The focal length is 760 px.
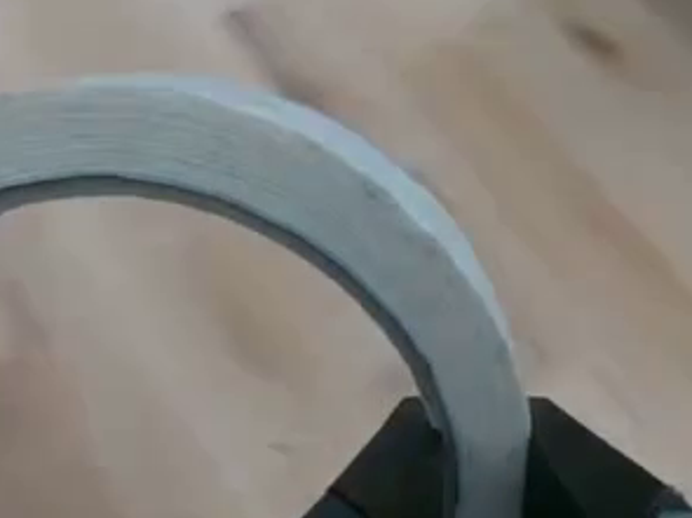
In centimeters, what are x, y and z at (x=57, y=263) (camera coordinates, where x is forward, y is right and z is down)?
(26.9, -9.9, 0.2)

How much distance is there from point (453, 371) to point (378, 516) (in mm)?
27

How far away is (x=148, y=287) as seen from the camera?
26.6 cm

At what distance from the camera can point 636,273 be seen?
0.28m

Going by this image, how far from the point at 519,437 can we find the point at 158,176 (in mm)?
52

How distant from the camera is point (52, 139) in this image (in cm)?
8.8

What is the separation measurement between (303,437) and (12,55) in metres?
0.20

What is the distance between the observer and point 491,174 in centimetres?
30.0

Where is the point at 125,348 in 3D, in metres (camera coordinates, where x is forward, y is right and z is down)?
(0.255, -0.072, 0.030)

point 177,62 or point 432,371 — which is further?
point 177,62

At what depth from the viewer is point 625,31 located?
1.136ft

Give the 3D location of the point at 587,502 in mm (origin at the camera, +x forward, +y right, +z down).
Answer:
(69, 23, 23)

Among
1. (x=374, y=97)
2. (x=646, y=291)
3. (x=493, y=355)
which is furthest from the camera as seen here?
(x=374, y=97)

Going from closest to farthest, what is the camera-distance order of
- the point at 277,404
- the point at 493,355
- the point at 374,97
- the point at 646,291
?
the point at 493,355 < the point at 277,404 < the point at 646,291 < the point at 374,97

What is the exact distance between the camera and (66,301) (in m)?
0.26

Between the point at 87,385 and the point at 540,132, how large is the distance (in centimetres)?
20.0

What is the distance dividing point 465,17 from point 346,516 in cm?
31.1

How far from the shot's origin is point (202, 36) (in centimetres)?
32.6

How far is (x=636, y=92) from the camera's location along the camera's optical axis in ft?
1.08

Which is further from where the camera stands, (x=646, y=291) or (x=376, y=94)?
(x=376, y=94)

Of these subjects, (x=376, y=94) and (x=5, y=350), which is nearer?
(x=5, y=350)

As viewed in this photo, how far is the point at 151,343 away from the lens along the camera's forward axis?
0.26 metres

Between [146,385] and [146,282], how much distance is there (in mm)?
38
